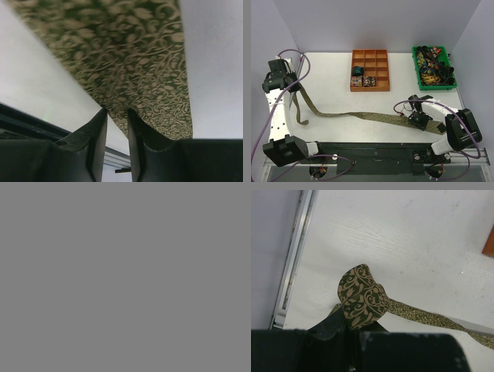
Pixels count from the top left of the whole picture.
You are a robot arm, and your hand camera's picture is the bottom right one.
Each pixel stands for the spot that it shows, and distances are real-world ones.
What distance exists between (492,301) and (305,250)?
0.450 meters

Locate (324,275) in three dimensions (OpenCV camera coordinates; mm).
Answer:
(-111, -13, 374)

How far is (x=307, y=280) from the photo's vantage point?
0.374 meters

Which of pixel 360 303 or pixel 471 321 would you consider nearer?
pixel 360 303

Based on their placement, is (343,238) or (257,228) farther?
(343,238)

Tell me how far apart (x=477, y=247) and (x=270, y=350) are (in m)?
0.438

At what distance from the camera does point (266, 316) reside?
0.386 m

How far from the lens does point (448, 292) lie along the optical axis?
0.393 m

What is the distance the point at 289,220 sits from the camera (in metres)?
0.350

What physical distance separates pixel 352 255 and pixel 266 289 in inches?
8.13

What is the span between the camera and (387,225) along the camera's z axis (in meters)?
0.362

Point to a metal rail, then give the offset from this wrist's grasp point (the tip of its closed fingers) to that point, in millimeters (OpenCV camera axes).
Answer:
(293, 266), offset (-174, -54, 234)

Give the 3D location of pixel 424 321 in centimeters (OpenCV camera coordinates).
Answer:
(12.2, 9.7, 40.1)

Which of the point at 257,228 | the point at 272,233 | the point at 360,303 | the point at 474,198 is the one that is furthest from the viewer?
the point at 474,198

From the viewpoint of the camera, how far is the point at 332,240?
36.1 cm

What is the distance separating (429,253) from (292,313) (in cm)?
35.2

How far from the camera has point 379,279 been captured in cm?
38.1

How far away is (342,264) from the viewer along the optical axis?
37.1 cm
